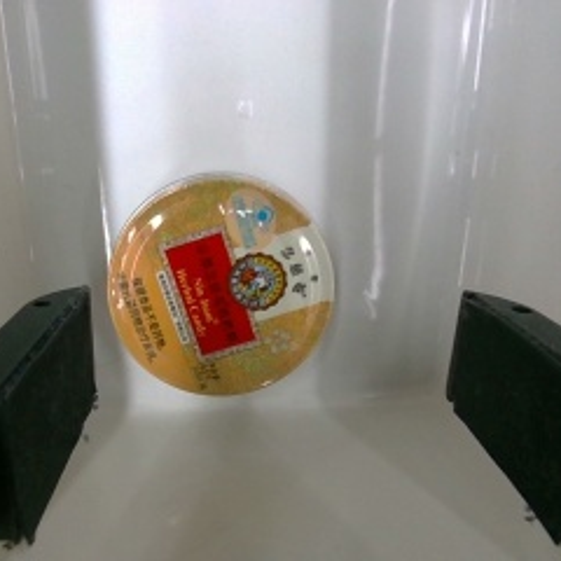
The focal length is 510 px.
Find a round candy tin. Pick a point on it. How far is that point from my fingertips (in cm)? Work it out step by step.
Where the fingertips would meet: pixel (261, 309), depth ≈ 11.2 cm
Round candy tin: pixel (220, 267), depth ≈ 16.0 cm
Forward = object depth − fingertip depth = 16.0 − 11.2 = 4.8 cm
Right of the fingertips ≈ -0.9 cm
Down from the fingertips ≈ -1.0 cm
Distance = √(forward² + right² + down²) = √(4.8² + (-0.9)² + (-1.0)²) = 5.0 cm
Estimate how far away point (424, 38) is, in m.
0.163
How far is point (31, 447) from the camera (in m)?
0.073
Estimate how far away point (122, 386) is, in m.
0.192
